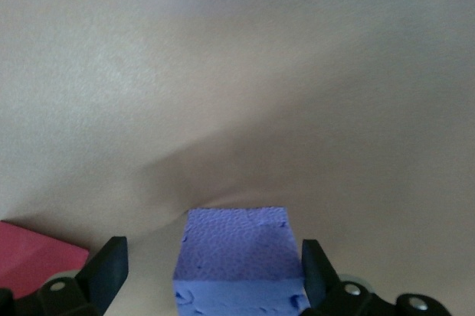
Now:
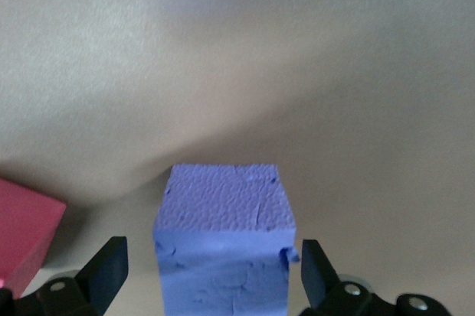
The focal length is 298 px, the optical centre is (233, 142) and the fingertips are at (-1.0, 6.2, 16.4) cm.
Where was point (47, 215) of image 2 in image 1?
[72, 263]
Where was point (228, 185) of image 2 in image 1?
[241, 231]
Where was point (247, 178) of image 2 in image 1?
[259, 223]
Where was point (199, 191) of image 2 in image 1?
[214, 238]
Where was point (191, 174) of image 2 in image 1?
[206, 219]
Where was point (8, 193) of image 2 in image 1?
[36, 244]
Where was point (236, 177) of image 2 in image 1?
[248, 222]
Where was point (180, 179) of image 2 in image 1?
[196, 225]
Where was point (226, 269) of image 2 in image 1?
[241, 315]
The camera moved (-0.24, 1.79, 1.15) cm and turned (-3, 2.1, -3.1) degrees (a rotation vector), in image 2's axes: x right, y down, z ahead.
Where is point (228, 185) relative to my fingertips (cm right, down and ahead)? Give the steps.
Same point in image 1: (241, 231)
Lens distortion: small
With the camera's turn undone = (241, 231) rotated by (3, -2.1, 3.1) degrees = (226, 214)
Parallax in y = 214 - 185 = 29 px
Pixels from centre = 214 - 142 = 72 px
Depth = (focal length · move down - pixels from centre · move ahead) / parallax = (298 · 1.79 - 72 · 1.15) / 29 = (533.42 - 82.8) / 29 = 450.62 / 29 = 15.5 cm
Right of the camera = (x - centre x) · depth / focal length = (228 - 233) · 15.5 / 298 = -0.3 cm
Down from the camera = (y - centre y) · depth / focal length = (185 - 142) · 15.5 / 298 = 2.2 cm
From the fingertips = (right, down, depth) - fingertips = (-0.3, 2.2, 15.5) - (-1.0, 6.2, 16.4) = (0.7, -4.0, -0.9) cm
Would the fingertips close on that exact spot? no
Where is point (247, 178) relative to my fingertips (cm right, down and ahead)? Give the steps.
Same point in image 1: (259, 223)
Lens distortion: small
With the camera's turn undone = (259, 223) rotated by (3, -2.1, 3.1) degrees = (244, 207)
Parallax in y = 207 - 178 = 29 px
Pixels from centre = 207 - 142 = 65 px
Depth = (focal length · move down - pixels from centre · move ahead) / parallax = (298 · 1.79 - 65 · 1.15) / 29 = (533.42 - 74.75) / 29 = 458.67 / 29 = 15.8 cm
Right of the camera = (x - centre x) · depth / focal length = (247 - 233) · 15.8 / 298 = 0.7 cm
Down from the camera = (y - centre y) · depth / focal length = (178 - 142) · 15.8 / 298 = 1.9 cm
From the fingertips = (right, down, depth) - fingertips = (0.7, 1.9, 15.8) - (-1.0, 6.2, 16.4) = (1.7, -4.3, -0.6) cm
Would the fingertips close on that exact spot? no
